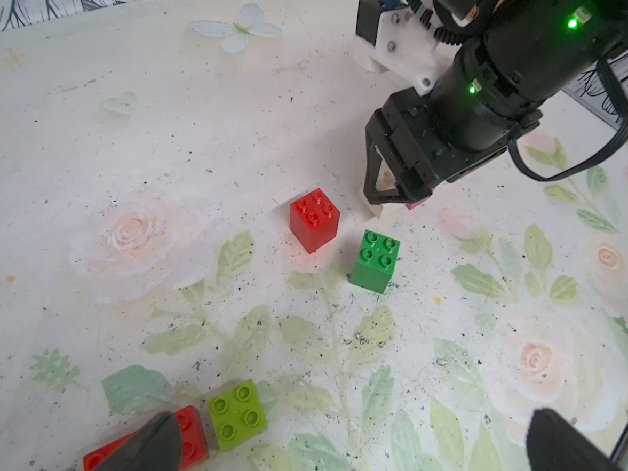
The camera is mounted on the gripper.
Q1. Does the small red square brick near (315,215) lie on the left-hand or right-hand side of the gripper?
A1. left

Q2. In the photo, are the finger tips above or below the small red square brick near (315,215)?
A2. below

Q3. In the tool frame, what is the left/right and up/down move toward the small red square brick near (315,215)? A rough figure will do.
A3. 4 cm to the left and 4 cm down

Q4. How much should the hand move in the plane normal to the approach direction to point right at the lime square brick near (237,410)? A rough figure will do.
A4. 8 cm to the left and 12 cm down

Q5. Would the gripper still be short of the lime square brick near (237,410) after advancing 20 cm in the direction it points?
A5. no

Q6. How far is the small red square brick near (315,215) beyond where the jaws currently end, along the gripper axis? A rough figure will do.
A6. 21 cm

